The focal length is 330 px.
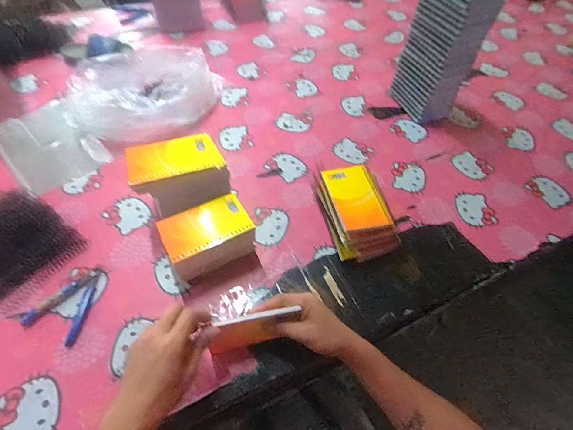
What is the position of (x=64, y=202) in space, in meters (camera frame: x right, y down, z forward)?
(-0.424, -0.024, 0.628)

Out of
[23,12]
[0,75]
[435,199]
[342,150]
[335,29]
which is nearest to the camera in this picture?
[435,199]

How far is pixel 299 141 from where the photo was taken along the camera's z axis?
75.8 cm

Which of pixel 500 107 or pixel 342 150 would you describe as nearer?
pixel 342 150

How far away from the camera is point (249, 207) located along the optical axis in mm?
643

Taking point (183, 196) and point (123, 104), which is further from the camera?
point (123, 104)

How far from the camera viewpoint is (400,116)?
32.82 inches

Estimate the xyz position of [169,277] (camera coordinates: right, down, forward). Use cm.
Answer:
(-19.5, 10.5, 54.8)

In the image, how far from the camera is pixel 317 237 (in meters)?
0.606

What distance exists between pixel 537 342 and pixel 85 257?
761mm

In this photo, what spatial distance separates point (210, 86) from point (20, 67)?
22.42 inches

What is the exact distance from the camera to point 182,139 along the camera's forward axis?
1.832 ft

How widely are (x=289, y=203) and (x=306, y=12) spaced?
2.839ft

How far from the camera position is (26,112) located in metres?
0.790

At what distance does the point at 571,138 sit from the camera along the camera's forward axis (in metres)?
0.877

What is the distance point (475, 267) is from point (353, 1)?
1.074 metres

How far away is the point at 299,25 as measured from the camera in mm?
1127

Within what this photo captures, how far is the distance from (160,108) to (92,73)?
0.173 metres

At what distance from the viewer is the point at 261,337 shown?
0.463m

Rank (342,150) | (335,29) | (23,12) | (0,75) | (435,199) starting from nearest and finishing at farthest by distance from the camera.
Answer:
1. (435,199)
2. (342,150)
3. (0,75)
4. (335,29)
5. (23,12)

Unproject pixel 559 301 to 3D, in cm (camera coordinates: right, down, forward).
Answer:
(44.2, 14.1, 53.4)

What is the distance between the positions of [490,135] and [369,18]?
611 mm
